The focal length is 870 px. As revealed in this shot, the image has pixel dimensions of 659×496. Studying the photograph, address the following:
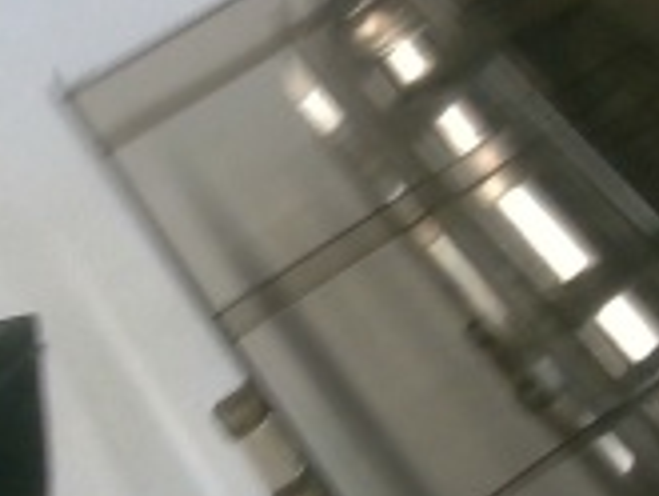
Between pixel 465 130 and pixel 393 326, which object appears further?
pixel 393 326

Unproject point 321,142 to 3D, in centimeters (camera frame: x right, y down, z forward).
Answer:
(-0.3, -3.9, 33.3)

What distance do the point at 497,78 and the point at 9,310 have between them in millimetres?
184

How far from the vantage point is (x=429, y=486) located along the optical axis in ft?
0.870

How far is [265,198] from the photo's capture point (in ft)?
1.053

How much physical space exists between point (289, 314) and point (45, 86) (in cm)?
14.3

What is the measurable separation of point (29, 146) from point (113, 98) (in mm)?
38

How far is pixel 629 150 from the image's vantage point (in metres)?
0.310

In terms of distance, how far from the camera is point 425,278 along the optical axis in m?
0.302

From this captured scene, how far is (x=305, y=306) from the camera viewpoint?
0.298 meters

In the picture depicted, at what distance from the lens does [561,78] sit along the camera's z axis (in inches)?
12.80

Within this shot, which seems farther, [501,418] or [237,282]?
[237,282]

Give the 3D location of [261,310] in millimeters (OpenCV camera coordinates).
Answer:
(-23, 22, 298)

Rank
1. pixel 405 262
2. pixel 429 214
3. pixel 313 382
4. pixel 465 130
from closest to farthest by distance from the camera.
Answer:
1. pixel 465 130
2. pixel 429 214
3. pixel 313 382
4. pixel 405 262

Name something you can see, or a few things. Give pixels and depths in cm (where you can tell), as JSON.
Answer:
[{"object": "small handle", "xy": [269, 454], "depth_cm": 19.0}, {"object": "box", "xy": [517, 334]}]

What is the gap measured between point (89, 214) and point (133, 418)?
0.082 metres

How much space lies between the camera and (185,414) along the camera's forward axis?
0.280m

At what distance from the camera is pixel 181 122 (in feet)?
1.115
